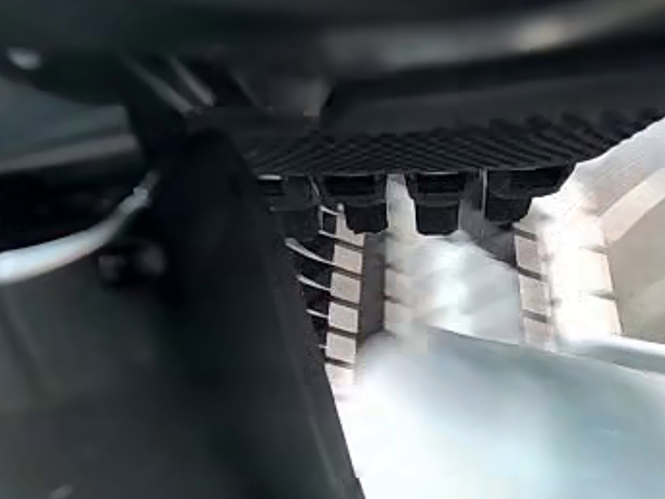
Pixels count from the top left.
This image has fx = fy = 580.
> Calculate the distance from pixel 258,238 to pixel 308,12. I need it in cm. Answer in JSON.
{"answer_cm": 2.3}
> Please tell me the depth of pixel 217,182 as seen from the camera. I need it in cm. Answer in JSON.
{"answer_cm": 6.1}
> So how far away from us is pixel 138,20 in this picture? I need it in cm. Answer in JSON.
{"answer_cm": 5.4}
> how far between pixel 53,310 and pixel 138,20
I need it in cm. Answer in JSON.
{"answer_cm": 2.5}
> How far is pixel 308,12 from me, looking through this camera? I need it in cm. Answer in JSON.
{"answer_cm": 5.3}
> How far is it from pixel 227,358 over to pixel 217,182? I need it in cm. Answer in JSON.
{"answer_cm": 1.7}
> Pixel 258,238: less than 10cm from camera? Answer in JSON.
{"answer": true}
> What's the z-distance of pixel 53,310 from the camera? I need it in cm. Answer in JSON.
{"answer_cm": 5.0}
